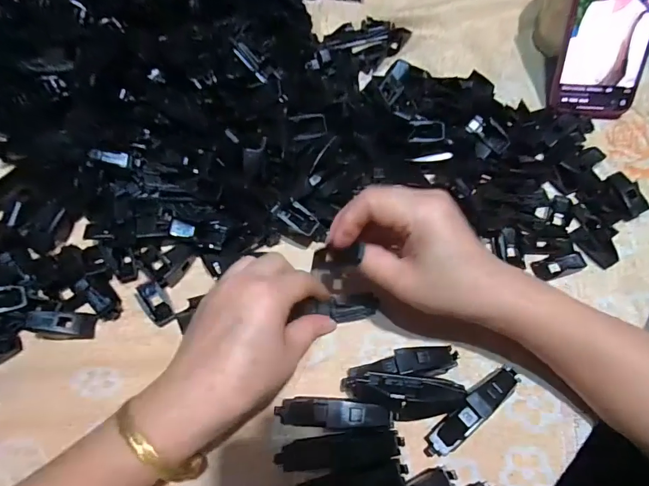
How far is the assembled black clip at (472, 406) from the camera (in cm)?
26.5
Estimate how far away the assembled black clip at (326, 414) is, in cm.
26.0
